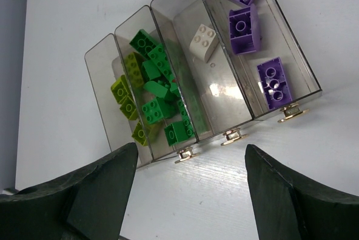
Operator: Does the tray at pixel (x=224, y=97) lie on the left-hand or right-hand side of the gripper?
Robot: right
Operator: How far forward along the approach axis does the tray at pixel (x=224, y=97) sit relative to the gripper's fingertips?
Robot: around 7.0 inches
